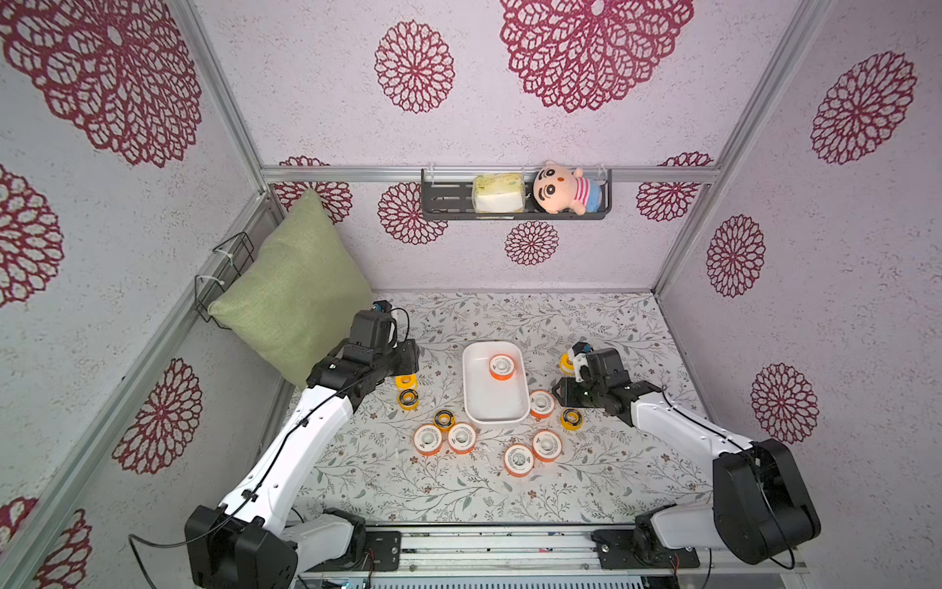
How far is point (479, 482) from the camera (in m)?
0.847
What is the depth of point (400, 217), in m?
1.080
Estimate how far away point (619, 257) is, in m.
1.196
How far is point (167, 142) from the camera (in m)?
0.675
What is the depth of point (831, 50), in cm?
68.6
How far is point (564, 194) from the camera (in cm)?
86.4
